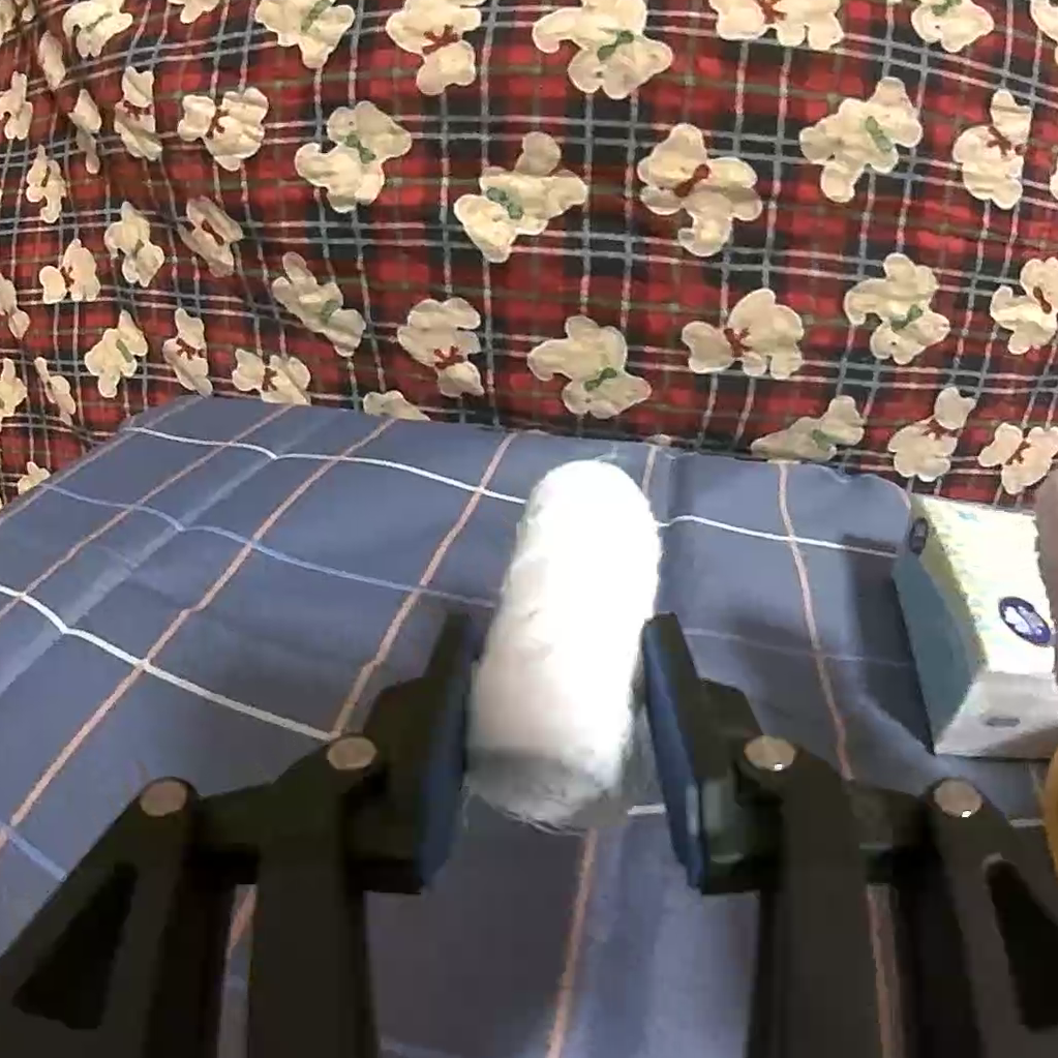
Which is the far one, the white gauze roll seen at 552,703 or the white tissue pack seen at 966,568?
The white tissue pack.
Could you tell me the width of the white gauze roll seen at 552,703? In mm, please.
27 mm.
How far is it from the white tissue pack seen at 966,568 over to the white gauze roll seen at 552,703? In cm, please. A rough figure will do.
22 cm.
